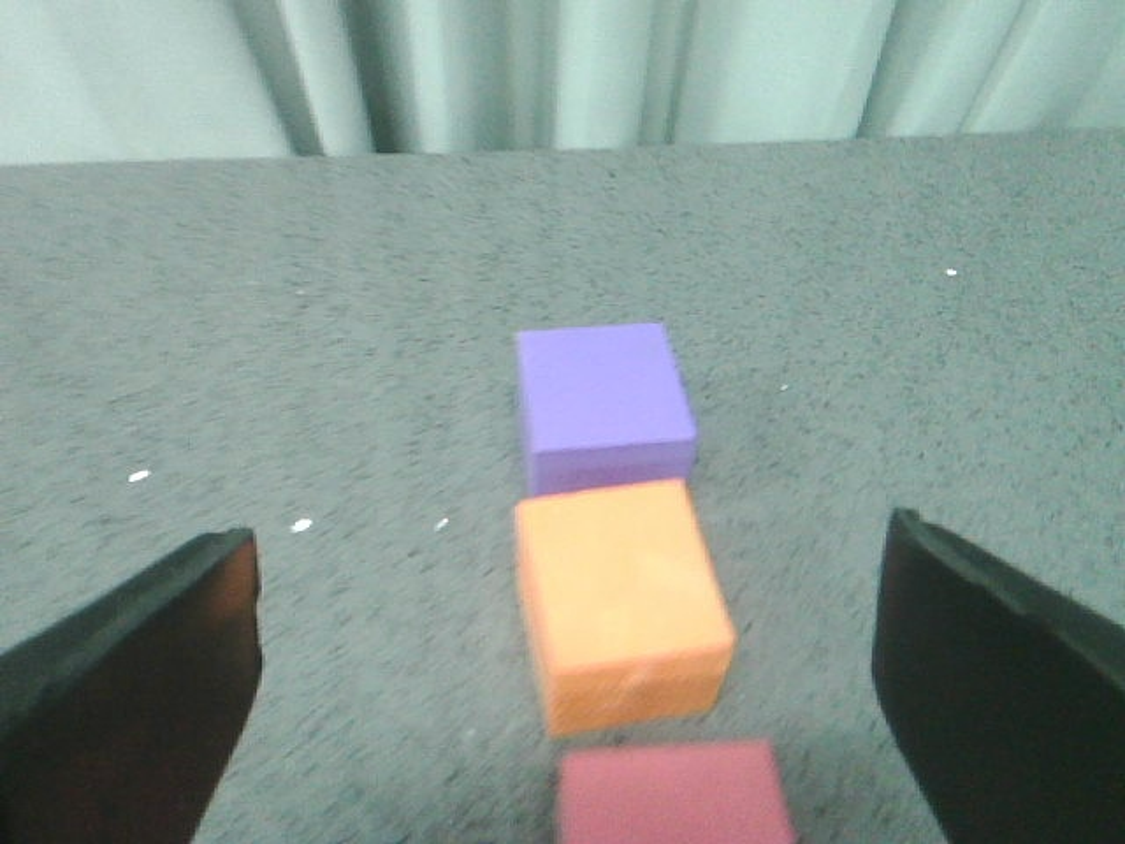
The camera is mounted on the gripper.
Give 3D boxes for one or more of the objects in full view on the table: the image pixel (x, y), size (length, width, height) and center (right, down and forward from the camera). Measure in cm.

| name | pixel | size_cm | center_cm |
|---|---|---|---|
| orange block | [626, 619] | [6.3, 6.0, 5.8] | [1.7, 6.7, 30.1] |

